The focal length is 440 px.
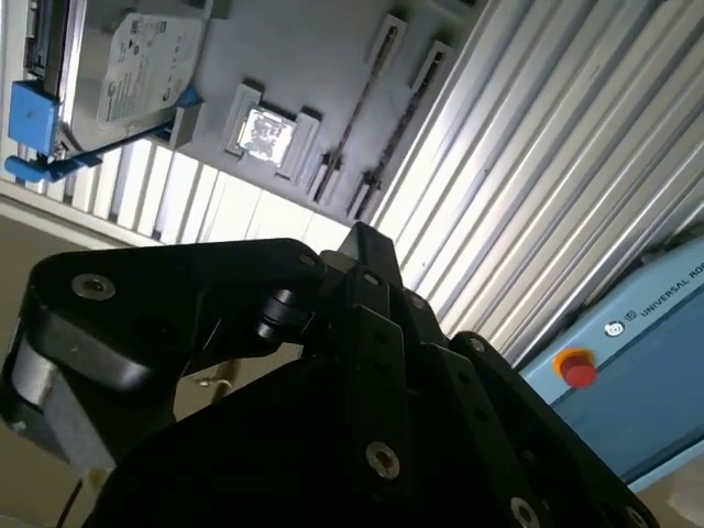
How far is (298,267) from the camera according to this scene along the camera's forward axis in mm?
107

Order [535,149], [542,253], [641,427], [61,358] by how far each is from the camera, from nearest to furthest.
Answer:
[61,358], [535,149], [542,253], [641,427]

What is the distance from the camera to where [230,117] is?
0.326m

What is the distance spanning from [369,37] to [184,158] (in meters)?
0.176

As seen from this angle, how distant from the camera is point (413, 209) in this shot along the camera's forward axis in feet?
1.229

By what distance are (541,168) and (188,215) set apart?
30.3cm

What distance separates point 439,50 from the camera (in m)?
0.291

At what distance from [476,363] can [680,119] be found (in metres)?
0.344

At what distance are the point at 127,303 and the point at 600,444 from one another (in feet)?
1.748

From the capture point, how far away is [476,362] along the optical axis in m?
0.110

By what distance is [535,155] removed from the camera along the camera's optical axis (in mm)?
349

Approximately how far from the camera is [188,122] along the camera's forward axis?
1.046 ft

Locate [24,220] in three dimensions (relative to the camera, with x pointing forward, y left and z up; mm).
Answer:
(388, 294, 39)

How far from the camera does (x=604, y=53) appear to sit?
313 millimetres

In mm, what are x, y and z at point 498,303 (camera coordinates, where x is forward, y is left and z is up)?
(418, -142, -38)

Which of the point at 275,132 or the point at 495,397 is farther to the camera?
the point at 275,132

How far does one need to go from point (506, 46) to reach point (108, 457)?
13.59 inches

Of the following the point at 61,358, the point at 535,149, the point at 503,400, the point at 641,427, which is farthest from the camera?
the point at 641,427

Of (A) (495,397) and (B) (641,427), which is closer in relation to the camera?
(A) (495,397)

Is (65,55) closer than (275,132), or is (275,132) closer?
(65,55)

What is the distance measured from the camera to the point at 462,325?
43.0 centimetres

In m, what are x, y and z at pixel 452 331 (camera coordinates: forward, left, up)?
(0.435, -0.101, -0.068)
